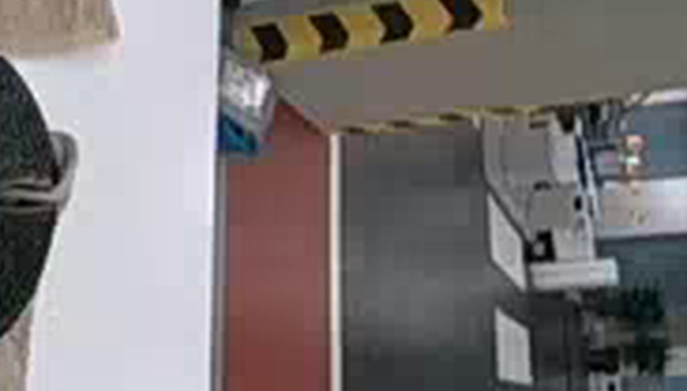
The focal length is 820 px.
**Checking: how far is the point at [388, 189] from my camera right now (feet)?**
12.9 ft

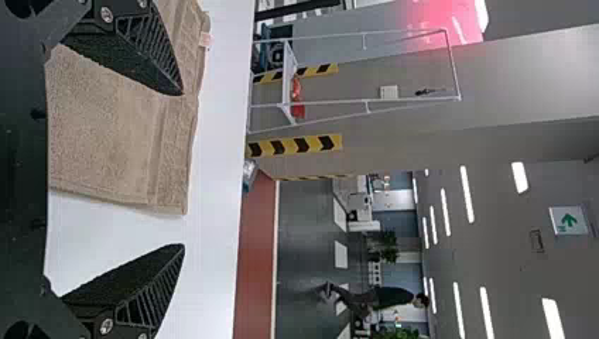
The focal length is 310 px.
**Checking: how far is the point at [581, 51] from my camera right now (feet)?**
6.4 ft

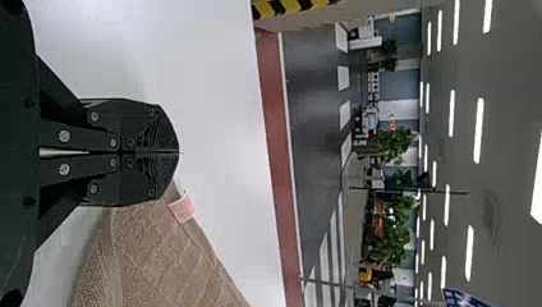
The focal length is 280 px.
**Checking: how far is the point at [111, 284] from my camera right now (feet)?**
0.7 ft

